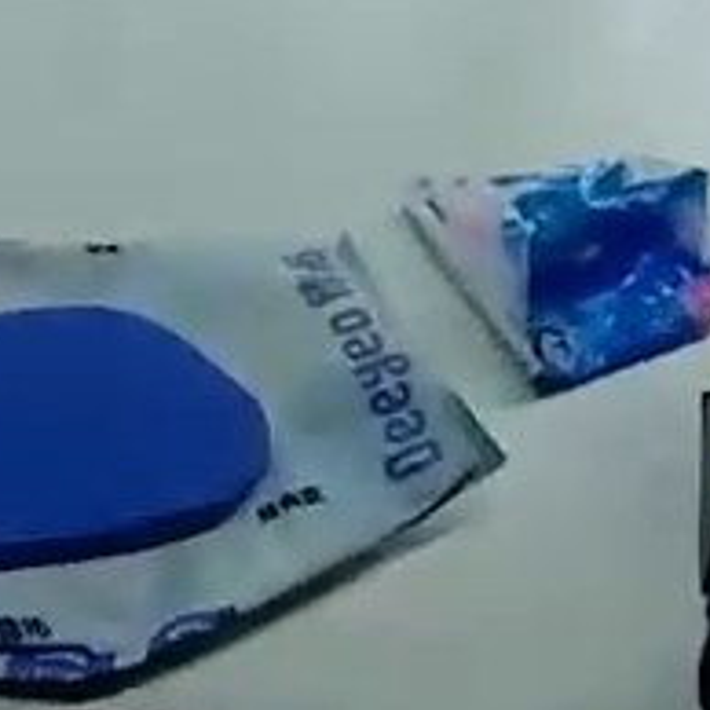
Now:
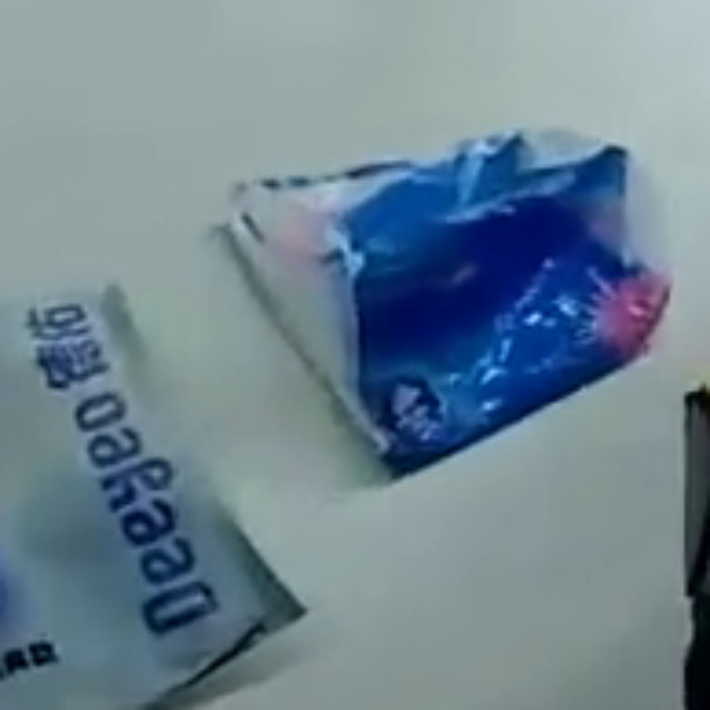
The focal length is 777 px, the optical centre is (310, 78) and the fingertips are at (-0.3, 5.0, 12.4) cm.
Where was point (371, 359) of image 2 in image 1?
[533, 305]
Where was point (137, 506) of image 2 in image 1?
[382, 387]
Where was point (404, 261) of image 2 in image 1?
[556, 233]
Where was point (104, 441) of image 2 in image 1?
[354, 342]
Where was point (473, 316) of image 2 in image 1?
[594, 287]
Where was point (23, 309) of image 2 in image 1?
[276, 252]
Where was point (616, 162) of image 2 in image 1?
[699, 182]
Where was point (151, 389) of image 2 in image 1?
[383, 311]
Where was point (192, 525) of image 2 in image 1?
[424, 400]
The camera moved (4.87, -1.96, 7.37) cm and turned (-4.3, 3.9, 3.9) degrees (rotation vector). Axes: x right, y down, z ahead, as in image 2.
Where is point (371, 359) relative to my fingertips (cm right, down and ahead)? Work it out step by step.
In image 1: (533, 305)
Lens distortion: large, but it has little effect on this depth
Corrected for the turn = (533, 305) rotated by (4.3, -3.9, -3.9) degrees = (486, 226)
Shift in y = 226 - 359 = -133 px
Pixels from centre = 226 - 78 = 148 px
Depth = (focal length * move down - pixels from centre * move ahead) / shift = (777 * (-1.96) - 148 * 7.37) / (-133) = (-1522.92 - 1090.76) / (-133) = -2613.68 / (-133) = 19.7 cm
Right of the camera ~ 1.6 cm
Down from the camera ~ 7.5 cm
From the fingertips = (right, down, depth) - fingertips = (1.6, 7.5, 19.7) - (-0.3, 5.0, 12.4) = (1.9, 2.5, 7.3) cm
Between the fingers? no
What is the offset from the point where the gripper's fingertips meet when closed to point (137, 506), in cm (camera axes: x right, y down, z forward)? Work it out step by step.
In image 1: (382, 387)
Lens distortion: too large to triangulate
Depth ~ 14.7 cm
Right of the camera ~ -3.8 cm
Down from the camera ~ 9.3 cm
From the fingertips = (right, down, depth) - fingertips = (-3.8, 9.3, 14.7) - (-0.3, 5.0, 12.4) = (-3.5, 4.3, 2.3) cm
Between the fingers? no
